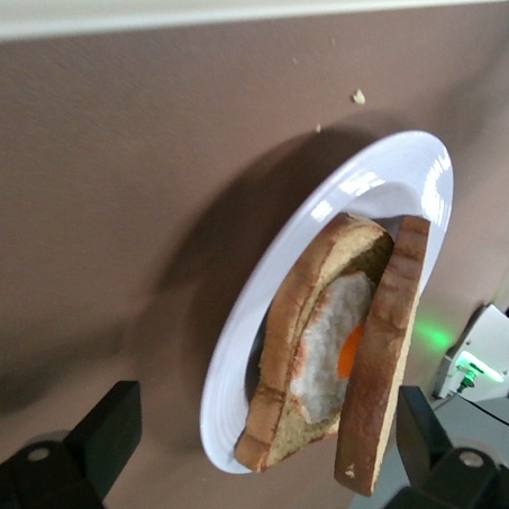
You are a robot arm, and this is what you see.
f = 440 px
| the plate at pixel (399, 176) or the egg slice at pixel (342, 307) closer to end-of-arm tool | the egg slice |
